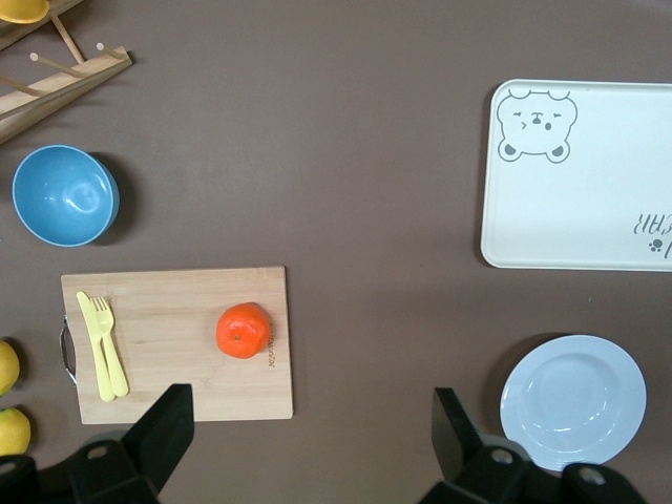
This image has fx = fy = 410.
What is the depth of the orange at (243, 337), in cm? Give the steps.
Actual size ~ 7.5 cm
Opposite edges: (243, 303), (243, 358)
Apparent size = 358 - 303 = 55 px
Distance from the camera = focal length * actual size / apparent size = 410 * 7.5 / 55 = 55.9 cm
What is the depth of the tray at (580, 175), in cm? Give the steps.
Actual size ~ 26.6 cm
Opposite edges: (576, 267), (580, 82)
Apparent size = sqrt((580 - 576)**2 + (267 - 82)**2) = 185 px
Distance from the camera = focal length * actual size / apparent size = 410 * 26.6 / 185 = 59.0 cm
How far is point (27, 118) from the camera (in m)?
0.558
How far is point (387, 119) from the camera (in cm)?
57.7
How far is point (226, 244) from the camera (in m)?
0.601
